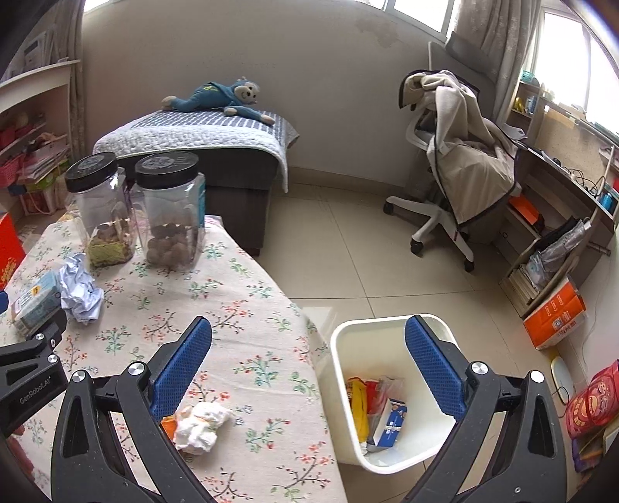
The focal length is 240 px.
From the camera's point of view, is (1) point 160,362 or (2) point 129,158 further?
(2) point 129,158

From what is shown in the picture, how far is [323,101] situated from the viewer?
974mm

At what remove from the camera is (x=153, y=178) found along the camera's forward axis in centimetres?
23.0

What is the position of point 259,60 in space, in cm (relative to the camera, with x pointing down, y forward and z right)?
(-85.1, 78.6, -22.5)

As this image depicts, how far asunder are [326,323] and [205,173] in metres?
0.502

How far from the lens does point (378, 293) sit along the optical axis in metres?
0.758

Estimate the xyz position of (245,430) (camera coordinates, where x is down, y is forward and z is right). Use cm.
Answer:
(18.2, 19.0, -6.6)

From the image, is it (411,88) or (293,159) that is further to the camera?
(293,159)

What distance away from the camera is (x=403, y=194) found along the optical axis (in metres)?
1.356

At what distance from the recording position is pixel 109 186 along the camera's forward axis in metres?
0.230

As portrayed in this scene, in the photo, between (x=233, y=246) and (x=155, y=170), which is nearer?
(x=155, y=170)

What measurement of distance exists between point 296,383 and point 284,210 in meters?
0.837

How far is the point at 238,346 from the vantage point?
0.864ft

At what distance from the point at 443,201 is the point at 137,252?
1273mm

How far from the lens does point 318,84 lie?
2.985ft

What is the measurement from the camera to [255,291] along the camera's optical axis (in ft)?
1.125

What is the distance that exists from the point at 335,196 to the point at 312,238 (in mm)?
410

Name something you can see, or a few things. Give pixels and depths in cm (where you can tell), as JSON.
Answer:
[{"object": "toy monkey", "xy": [217, 97], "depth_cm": 66.1}, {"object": "beige tiled floor", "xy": [348, 248], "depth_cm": 90.5}, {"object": "draped office chair", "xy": [457, 155], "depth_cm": 67.2}, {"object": "quilted bench", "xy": [201, 143], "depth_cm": 47.5}, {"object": "desk", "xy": [561, 182]}]
